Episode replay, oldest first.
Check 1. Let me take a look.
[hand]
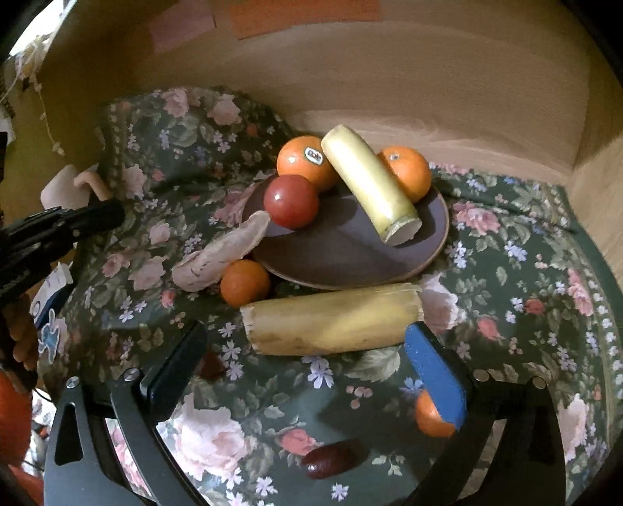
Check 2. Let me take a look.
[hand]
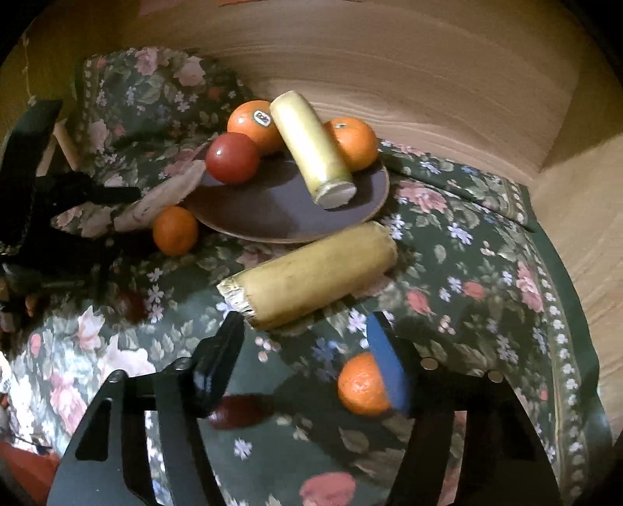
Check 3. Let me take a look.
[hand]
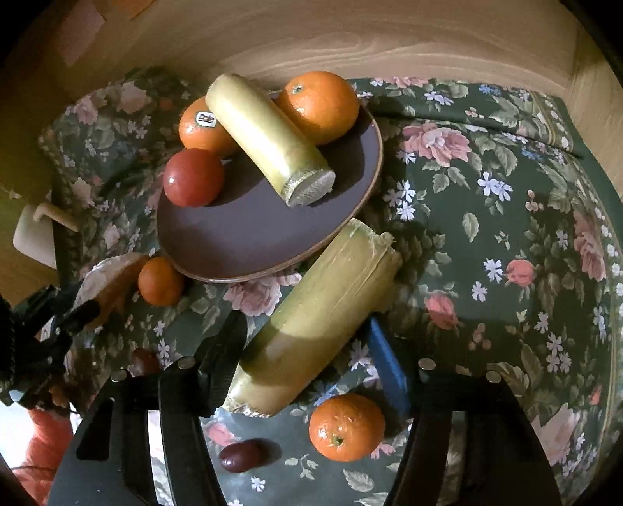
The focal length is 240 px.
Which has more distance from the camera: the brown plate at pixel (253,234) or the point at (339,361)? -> The brown plate at pixel (253,234).
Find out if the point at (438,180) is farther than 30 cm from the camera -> No.
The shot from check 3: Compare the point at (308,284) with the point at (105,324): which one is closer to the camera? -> The point at (308,284).
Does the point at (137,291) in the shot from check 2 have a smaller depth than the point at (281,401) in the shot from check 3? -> No.
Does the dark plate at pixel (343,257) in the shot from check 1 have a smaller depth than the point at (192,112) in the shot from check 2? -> Yes.
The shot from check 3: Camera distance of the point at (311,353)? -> 10 cm.
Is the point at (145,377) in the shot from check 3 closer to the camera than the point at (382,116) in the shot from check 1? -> Yes.
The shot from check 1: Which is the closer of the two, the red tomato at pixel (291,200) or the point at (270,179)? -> The red tomato at pixel (291,200).
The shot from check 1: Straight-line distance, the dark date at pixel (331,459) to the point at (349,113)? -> 36 cm.
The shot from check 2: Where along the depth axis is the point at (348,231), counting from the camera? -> 15 cm.
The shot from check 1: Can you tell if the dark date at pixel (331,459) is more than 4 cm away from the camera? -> Yes.
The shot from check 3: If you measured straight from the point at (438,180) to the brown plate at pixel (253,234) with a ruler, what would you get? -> 13 cm.
